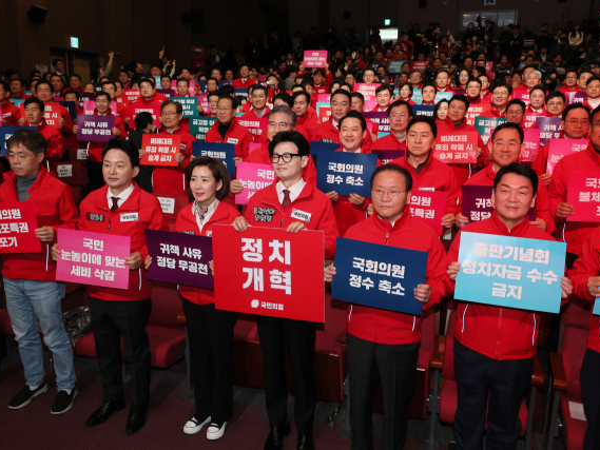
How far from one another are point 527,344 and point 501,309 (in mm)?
221

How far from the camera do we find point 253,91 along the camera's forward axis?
660cm

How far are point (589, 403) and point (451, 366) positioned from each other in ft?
2.64

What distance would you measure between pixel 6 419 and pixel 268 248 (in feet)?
7.84

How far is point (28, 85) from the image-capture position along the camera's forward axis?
38.2 feet

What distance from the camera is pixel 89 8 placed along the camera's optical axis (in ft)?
48.5

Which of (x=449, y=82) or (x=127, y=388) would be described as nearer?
(x=127, y=388)

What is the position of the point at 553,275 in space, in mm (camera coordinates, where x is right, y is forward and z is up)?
(1238, 2258, -248)

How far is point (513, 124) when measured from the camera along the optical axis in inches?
149

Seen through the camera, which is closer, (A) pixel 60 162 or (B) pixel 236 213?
(B) pixel 236 213

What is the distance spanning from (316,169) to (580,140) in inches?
93.0

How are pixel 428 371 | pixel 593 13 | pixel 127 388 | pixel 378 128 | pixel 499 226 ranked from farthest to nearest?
pixel 593 13
pixel 378 128
pixel 127 388
pixel 428 371
pixel 499 226

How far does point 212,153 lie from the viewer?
199 inches

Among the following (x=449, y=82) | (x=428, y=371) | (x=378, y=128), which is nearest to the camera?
(x=428, y=371)

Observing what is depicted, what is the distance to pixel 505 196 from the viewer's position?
8.04ft

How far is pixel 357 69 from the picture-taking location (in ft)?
40.6

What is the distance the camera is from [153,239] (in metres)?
2.86

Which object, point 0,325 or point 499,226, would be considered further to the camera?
point 0,325

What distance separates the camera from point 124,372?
151 inches

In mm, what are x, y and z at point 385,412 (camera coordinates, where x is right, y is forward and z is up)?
(475, 2559, -1046)

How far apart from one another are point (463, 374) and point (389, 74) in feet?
42.8

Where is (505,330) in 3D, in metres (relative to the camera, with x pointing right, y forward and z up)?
(1.07, 2.40, -0.55)

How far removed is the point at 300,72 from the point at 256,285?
39.1 feet
